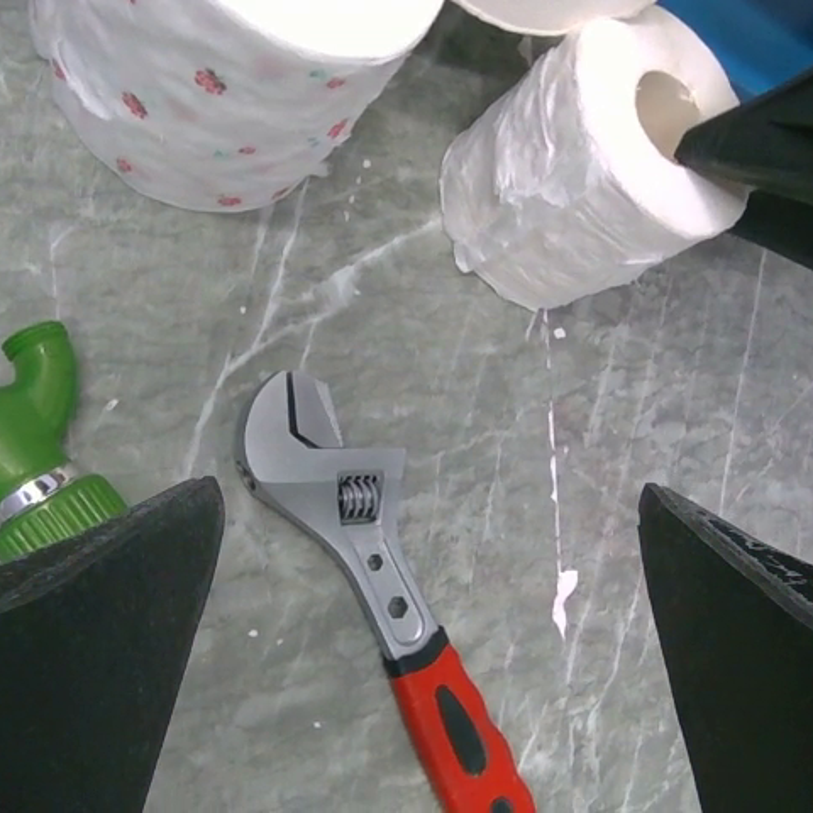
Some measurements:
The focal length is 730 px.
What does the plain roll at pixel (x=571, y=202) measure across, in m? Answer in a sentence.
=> It's about 0.096 m across.
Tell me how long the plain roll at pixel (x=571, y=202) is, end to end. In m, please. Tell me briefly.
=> Around 0.141 m long.
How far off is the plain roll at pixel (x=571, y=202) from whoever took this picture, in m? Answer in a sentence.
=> It's about 0.288 m away.
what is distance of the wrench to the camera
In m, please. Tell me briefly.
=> About 0.285 m.
